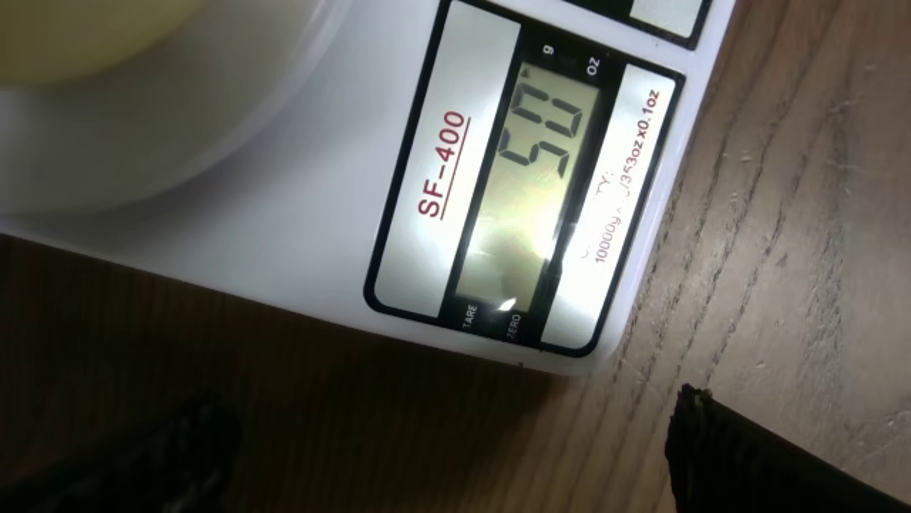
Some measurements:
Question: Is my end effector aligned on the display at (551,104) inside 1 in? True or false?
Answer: false

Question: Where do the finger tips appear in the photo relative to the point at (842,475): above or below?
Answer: above

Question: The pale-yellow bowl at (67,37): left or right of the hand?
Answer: left

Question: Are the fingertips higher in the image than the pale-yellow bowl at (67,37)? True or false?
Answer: false

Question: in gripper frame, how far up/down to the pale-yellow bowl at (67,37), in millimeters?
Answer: up by 72

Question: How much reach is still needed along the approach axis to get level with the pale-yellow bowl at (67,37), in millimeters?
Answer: 11

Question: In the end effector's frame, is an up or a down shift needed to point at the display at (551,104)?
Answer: up

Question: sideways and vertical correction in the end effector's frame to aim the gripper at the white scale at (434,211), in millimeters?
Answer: left by 4 and up by 37

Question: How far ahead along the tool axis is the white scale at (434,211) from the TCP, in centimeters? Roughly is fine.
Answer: 2

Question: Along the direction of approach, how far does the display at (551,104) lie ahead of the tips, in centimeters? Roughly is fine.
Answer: 3

